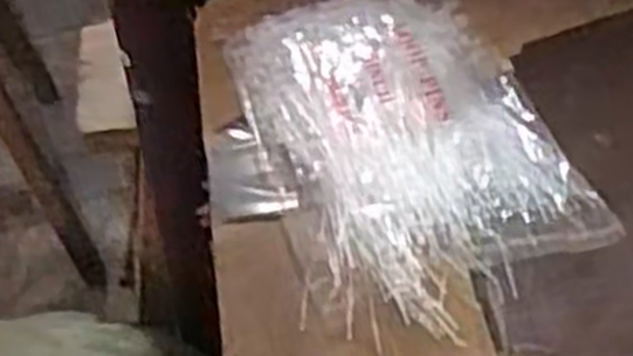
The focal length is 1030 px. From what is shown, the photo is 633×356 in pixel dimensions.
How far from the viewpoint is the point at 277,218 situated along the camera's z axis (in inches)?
19.94

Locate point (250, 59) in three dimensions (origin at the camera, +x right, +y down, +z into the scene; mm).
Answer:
(-37, -66, 572)

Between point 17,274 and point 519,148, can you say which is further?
point 17,274

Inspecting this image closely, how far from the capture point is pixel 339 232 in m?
0.48

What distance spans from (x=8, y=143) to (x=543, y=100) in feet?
3.41

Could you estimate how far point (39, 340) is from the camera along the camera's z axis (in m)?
0.86

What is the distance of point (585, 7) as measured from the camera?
0.62 metres

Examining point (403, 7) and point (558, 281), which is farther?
point (403, 7)

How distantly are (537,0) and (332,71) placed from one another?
15.9 cm

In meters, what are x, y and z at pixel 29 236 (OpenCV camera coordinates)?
(-0.372, 0.075, 1.342)

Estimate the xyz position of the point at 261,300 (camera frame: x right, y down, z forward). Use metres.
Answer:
(-0.025, 0.056, 0.474)

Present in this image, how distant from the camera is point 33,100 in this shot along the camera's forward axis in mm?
1502

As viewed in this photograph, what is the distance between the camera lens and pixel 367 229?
47.7 cm

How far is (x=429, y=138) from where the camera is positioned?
1.663 ft

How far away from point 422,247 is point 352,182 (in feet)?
0.16

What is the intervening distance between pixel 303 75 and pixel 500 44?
12.2 cm

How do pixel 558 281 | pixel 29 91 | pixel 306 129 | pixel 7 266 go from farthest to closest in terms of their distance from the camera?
pixel 29 91, pixel 7 266, pixel 306 129, pixel 558 281

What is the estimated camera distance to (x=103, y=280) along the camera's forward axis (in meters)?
1.35

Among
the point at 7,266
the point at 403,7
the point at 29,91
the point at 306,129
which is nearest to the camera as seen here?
the point at 306,129

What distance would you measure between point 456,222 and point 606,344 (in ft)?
0.28

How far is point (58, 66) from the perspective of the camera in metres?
1.61

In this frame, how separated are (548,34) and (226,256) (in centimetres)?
24.3

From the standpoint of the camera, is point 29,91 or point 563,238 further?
point 29,91
